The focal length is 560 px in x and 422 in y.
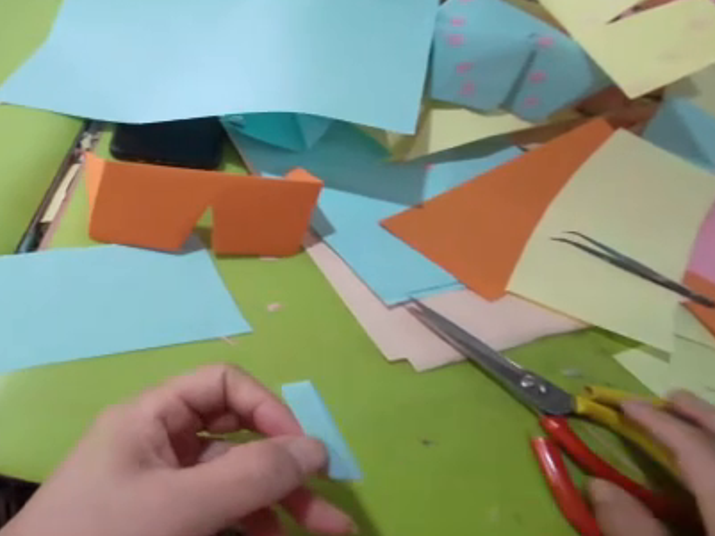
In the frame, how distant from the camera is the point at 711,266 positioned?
1.615 feet

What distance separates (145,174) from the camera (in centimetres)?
29.8

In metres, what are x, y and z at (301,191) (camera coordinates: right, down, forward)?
(-0.030, -0.058, 0.343)

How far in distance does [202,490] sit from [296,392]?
0.052m

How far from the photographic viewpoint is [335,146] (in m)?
0.436

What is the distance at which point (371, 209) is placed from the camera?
409 millimetres

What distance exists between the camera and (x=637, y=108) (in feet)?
1.963

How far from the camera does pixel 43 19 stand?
1.370 feet

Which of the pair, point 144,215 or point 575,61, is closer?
point 144,215

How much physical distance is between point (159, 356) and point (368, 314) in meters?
0.123

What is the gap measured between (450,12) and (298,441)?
41.6cm

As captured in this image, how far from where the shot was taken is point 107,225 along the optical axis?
0.981 feet

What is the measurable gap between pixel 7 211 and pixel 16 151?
0.216 feet

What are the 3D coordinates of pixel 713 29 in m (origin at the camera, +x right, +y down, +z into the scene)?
(0.196, -0.192, 0.455)

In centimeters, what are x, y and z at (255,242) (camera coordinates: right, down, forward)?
(-5.6, -1.9, 34.3)

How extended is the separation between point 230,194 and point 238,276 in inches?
2.48

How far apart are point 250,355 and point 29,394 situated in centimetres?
11.6

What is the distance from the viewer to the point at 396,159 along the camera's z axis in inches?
17.83

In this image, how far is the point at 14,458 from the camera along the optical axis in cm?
21.8
